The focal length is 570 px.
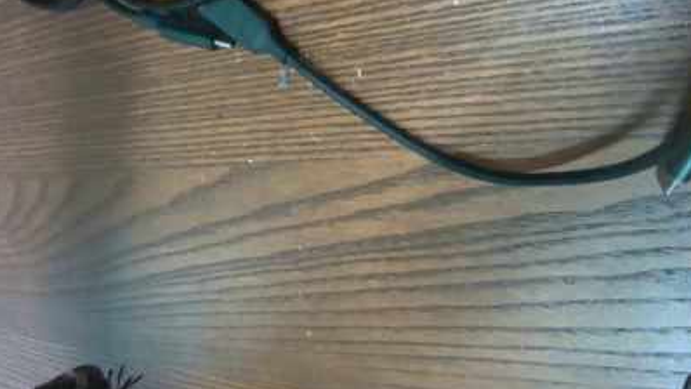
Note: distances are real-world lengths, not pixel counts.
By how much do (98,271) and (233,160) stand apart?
6.01 inches

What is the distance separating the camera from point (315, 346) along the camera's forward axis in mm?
261

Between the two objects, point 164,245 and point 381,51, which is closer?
point 381,51

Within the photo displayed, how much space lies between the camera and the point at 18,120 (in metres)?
0.328

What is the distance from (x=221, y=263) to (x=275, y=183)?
0.206 ft

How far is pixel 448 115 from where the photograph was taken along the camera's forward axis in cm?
17.9

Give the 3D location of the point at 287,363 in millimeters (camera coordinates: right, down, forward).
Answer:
(-27, 82, 278)

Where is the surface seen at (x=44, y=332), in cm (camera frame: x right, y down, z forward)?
(-21.2, 9.8, 42.2)

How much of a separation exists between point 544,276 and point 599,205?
0.033 meters

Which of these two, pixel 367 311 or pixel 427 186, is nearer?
pixel 427 186

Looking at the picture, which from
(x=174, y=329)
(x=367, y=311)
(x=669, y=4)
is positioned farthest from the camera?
(x=174, y=329)

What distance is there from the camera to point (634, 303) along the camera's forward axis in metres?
0.167

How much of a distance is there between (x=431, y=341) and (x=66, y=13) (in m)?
0.218

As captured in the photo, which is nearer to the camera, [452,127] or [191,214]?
[452,127]

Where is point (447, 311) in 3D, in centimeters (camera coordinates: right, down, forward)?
(3.9, 4.4, 21.1)

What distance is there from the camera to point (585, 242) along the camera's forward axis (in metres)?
0.169

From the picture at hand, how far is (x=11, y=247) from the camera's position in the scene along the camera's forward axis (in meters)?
0.398

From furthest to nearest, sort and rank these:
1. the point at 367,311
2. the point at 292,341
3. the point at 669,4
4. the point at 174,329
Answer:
the point at 174,329 > the point at 292,341 > the point at 367,311 > the point at 669,4

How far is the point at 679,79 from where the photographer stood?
13.8 cm

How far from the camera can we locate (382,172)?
0.203m

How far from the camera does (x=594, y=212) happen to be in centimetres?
16.4

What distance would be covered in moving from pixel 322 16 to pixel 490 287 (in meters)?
0.110

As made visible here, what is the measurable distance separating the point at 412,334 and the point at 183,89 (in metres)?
0.139
